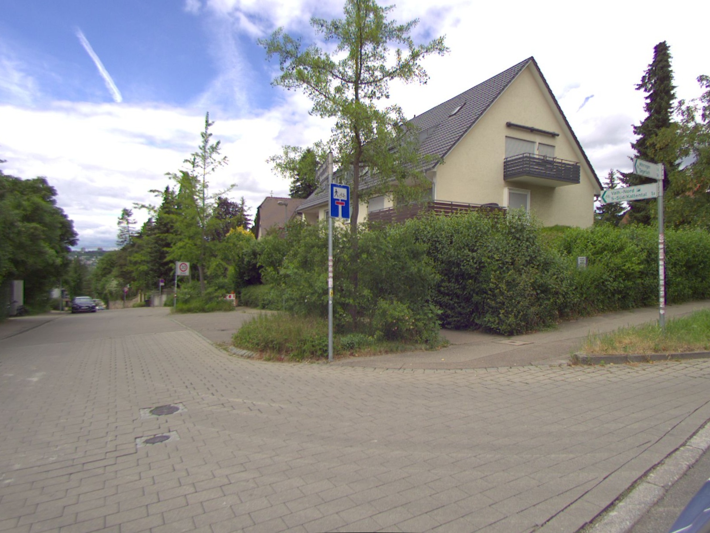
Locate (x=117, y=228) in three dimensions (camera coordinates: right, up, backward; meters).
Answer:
(-41.22, 6.33, -77.98)

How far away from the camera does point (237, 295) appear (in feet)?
121

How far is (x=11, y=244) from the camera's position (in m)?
19.4

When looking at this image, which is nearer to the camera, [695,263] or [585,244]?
[585,244]

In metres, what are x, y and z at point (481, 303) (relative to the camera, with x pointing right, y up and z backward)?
(3.21, -0.89, -11.10)

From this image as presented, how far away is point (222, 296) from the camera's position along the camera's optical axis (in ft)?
105

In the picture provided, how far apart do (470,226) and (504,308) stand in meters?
3.20

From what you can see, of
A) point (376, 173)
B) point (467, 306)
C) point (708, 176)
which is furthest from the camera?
point (708, 176)

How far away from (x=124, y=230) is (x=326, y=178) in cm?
7983

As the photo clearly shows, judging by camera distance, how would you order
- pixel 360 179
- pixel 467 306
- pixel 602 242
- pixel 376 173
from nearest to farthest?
pixel 376 173, pixel 360 179, pixel 467 306, pixel 602 242

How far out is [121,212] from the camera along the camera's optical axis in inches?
3057

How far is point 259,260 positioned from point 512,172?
16.8 m

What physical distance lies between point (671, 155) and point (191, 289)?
3115cm

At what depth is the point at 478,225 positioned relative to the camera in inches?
453

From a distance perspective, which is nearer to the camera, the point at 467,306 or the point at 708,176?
the point at 467,306

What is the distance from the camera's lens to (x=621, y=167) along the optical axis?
30.9 m

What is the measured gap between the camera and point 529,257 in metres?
10.7

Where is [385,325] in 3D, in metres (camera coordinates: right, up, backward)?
(0.64, -1.19, -9.21)

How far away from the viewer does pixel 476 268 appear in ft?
36.0

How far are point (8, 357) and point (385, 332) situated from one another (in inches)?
332

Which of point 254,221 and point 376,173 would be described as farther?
point 254,221

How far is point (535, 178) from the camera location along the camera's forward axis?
23.1 m

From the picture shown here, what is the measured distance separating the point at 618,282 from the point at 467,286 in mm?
4864
